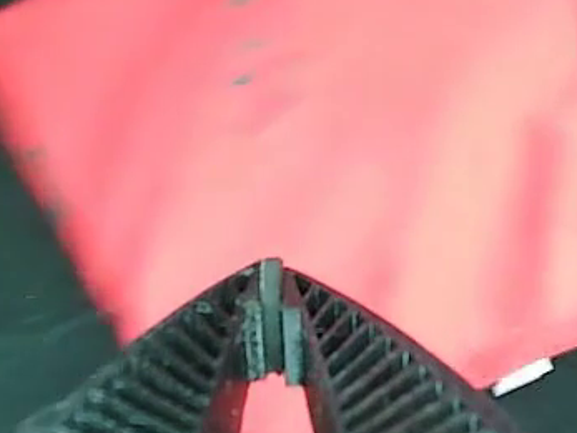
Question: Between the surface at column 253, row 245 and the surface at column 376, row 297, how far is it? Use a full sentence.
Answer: The Euclidean distance from the surface at column 376, row 297 to the surface at column 253, row 245 measures 4.0 cm.

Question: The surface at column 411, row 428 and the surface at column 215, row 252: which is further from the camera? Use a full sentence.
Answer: Of the pair the surface at column 411, row 428 and the surface at column 215, row 252, the one farther out is the surface at column 215, row 252.

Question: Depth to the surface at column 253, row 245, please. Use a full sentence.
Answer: The photo places the surface at column 253, row 245 at a depth of 22.5 cm.

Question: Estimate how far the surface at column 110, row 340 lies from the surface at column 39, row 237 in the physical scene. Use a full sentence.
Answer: The 3D distance between the surface at column 39, row 237 and the surface at column 110, row 340 comes to 3.9 cm.

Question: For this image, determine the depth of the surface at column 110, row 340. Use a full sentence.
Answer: From where the picture was taken, the surface at column 110, row 340 is about 24.2 cm away.

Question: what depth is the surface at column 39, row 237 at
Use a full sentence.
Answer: The surface at column 39, row 237 appears at a camera distance of 23.3 cm.

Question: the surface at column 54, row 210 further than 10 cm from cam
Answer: Yes.

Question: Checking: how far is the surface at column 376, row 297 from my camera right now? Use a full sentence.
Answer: The surface at column 376, row 297 lies at roughly 22.6 cm from the camera.

